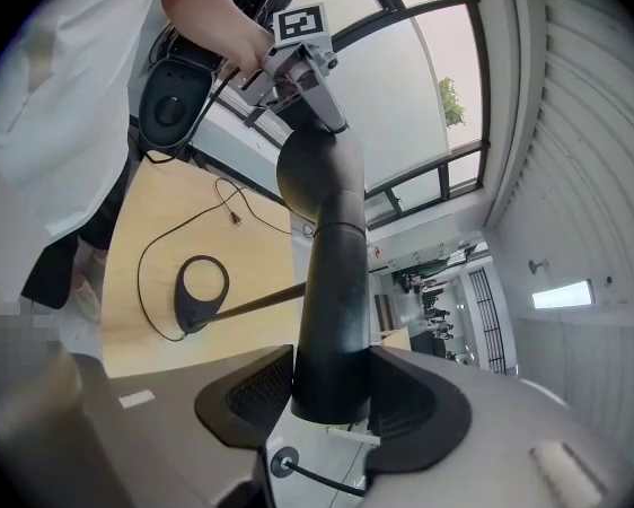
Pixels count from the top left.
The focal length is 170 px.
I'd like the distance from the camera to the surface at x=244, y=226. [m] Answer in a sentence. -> Seen from the camera, the surface at x=244, y=226 lies at a depth of 0.582 m.
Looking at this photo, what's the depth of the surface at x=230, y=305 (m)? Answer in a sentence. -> Along the camera's viewing axis, the surface at x=230, y=305 is 0.457 m out.
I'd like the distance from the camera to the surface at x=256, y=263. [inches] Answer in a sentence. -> The surface at x=256, y=263 sits 22.7 in from the camera.
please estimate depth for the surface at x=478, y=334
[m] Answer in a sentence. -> The distance between the lens and the surface at x=478, y=334 is 3.519 m.
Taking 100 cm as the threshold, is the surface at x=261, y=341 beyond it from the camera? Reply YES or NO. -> NO
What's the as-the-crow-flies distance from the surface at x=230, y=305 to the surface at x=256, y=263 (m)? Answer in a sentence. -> The surface at x=230, y=305 and the surface at x=256, y=263 sit about 0.170 m from each other.
